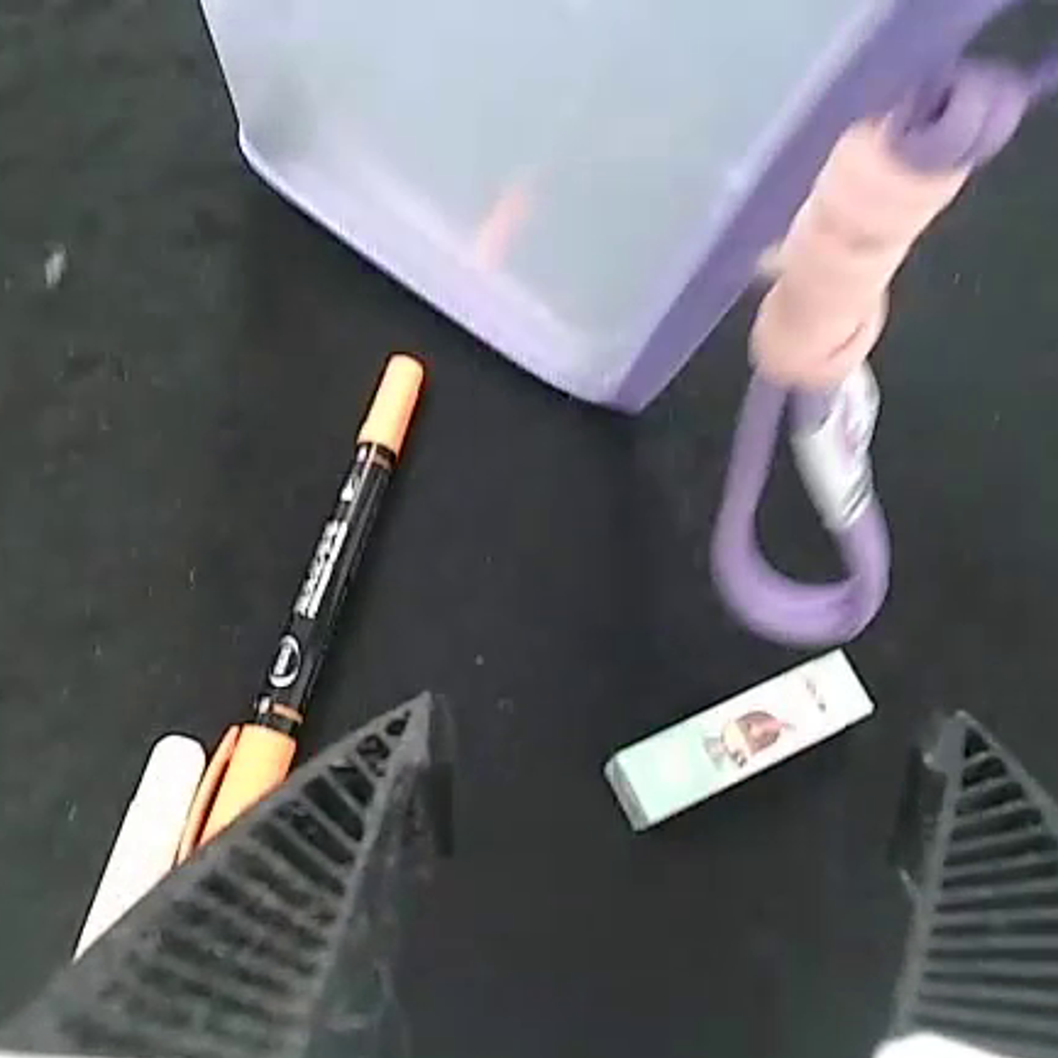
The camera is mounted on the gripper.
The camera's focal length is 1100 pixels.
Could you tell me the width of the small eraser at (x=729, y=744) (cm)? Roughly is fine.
It's about 2 cm across.
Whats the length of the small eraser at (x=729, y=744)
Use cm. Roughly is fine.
Looks like 6 cm.
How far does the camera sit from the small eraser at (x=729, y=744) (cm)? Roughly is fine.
Close to 25 cm.
